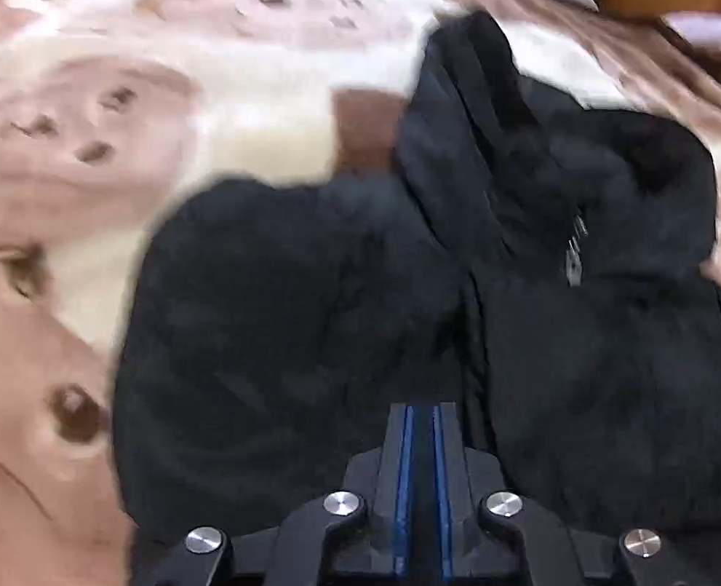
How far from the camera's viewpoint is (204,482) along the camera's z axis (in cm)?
16.7

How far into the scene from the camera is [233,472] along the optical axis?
0.564ft

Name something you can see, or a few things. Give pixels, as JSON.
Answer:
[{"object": "puffy black hooded jacket", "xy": [615, 372]}]

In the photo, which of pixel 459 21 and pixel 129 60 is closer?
pixel 459 21

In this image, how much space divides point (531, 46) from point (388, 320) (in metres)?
0.615

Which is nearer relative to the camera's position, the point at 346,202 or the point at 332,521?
the point at 332,521

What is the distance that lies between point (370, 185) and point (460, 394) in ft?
0.508

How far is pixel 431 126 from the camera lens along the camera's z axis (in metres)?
0.304

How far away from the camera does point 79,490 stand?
0.184m

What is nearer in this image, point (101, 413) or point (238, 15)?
point (101, 413)

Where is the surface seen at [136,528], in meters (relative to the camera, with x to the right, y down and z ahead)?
(-0.103, 0.101, 0.160)

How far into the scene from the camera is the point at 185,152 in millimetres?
313

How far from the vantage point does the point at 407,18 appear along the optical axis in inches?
21.82

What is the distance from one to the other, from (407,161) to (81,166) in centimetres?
24.6

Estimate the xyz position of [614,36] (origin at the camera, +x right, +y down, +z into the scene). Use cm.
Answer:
(55.0, -59.2, 77.1)

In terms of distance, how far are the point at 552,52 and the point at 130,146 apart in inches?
24.63

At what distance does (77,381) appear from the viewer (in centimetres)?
21.5

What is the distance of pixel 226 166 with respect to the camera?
313 mm
